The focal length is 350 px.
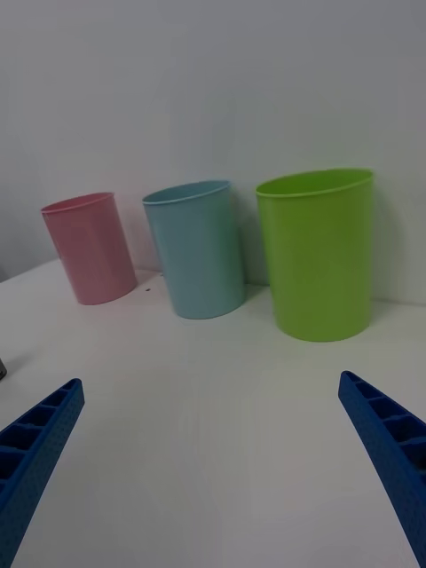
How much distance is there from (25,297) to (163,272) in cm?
46.9

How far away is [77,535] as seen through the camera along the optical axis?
332 mm

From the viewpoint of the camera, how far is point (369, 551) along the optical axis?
0.277m

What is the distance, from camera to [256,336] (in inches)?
21.76

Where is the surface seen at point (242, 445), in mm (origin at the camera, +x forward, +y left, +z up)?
(382, -37, -174)

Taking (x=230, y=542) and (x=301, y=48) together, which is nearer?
(x=230, y=542)

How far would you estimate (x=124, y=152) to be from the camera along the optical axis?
2.426 ft

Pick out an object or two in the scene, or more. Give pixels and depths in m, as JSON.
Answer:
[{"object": "pink bin", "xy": [88, 248], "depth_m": 0.702}, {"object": "light blue bin", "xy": [197, 249], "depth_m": 0.561}, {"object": "lime green bin", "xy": [317, 253], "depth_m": 0.433}]

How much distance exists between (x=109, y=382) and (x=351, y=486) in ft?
1.139

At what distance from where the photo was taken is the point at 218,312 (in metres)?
0.631

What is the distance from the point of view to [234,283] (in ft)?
2.067

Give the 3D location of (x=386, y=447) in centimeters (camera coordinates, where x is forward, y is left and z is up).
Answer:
(10.8, -5.6, -5.1)

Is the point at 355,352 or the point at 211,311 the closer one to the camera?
the point at 355,352

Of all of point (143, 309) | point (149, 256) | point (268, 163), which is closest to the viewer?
point (268, 163)

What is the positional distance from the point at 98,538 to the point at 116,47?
733mm

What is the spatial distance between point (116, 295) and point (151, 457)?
449 millimetres

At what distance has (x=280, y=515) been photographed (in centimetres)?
31.1

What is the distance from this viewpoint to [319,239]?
42.4 cm
